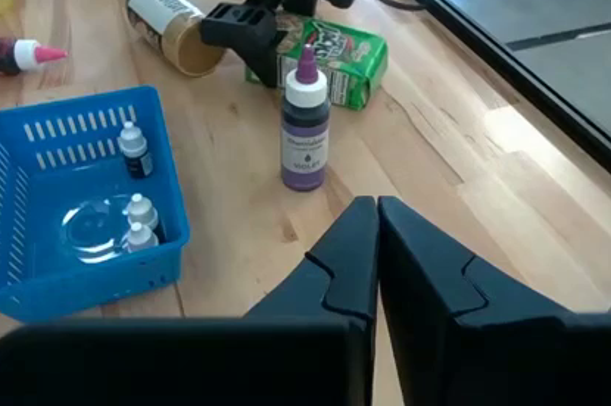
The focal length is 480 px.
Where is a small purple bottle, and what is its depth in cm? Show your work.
Pixel: (305, 105)
Edge pixels: (283, 117), (329, 117)
Apparent size = 329 - 283 = 46 px
Physical size ≈ 3.1 cm
Distance = focal length · physical size / apparent size = 480 · 3.1 / 46 = 32.3 cm
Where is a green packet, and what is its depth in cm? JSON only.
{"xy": [351, 52], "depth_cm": 44.8}
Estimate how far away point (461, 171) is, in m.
0.401
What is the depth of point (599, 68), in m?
2.111
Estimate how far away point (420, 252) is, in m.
0.076
